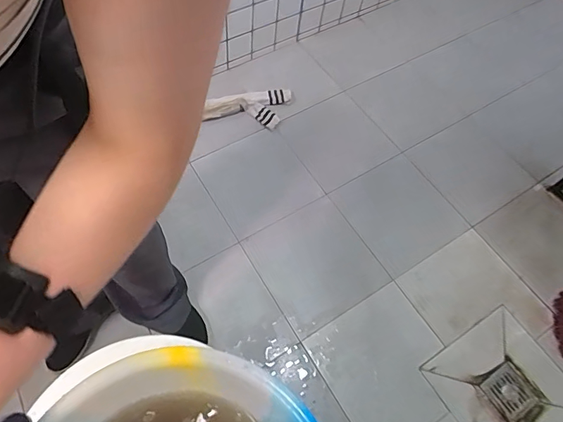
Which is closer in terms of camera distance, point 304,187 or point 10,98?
point 10,98

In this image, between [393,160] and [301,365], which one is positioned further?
[393,160]

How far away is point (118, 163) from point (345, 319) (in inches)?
35.90

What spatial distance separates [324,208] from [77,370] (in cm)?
75.9

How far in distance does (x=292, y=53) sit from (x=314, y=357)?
1003 mm

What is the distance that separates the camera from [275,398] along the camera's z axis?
0.502 meters

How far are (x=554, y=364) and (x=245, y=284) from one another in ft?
2.533

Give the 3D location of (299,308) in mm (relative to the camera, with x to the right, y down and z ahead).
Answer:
(41, 237, 1089)

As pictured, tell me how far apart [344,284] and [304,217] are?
20.9cm

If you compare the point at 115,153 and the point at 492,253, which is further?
the point at 492,253

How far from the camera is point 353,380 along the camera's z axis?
40.20 inches

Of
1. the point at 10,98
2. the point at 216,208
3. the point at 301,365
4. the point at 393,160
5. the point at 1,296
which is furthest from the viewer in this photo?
the point at 393,160

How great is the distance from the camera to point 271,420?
21.05 inches

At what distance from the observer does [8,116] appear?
368 mm

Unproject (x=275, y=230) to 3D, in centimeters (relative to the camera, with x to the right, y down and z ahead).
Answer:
(-1.8, 5.0, 119.1)

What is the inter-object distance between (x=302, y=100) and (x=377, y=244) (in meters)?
0.554

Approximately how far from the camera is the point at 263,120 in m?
1.308

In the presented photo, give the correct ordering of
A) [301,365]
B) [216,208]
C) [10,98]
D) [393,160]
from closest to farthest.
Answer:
[10,98]
[301,365]
[216,208]
[393,160]

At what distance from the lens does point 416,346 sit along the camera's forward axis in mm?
1092

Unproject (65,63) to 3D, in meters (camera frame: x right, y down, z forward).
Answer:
(-0.211, -0.144, 0.393)

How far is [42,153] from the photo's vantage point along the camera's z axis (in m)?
0.423

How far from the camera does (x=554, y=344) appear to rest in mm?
1124

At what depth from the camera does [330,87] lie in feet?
4.683
